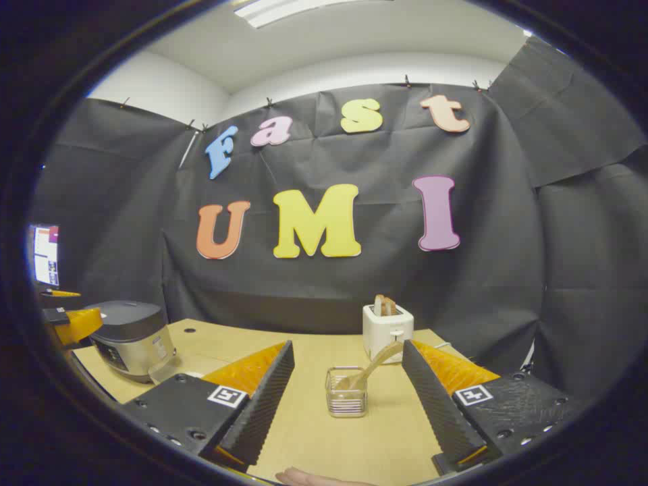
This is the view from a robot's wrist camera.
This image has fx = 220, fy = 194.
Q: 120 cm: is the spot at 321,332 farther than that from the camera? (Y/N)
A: N
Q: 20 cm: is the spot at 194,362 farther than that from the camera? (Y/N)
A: Y
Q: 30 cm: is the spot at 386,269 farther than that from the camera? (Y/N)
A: Y
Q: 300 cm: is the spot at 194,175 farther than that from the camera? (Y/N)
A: N
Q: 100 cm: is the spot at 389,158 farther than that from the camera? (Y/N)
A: N
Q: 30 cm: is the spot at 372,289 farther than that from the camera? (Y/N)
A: Y
